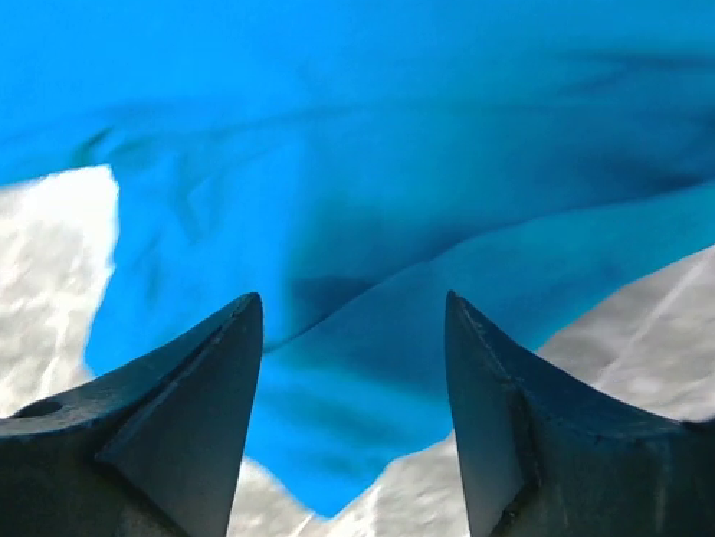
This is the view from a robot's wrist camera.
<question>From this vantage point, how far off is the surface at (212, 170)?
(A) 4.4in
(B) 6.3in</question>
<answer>B</answer>
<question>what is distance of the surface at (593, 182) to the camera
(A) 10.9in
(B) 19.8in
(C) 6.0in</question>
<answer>C</answer>
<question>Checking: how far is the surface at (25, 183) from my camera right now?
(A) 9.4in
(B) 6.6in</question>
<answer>B</answer>
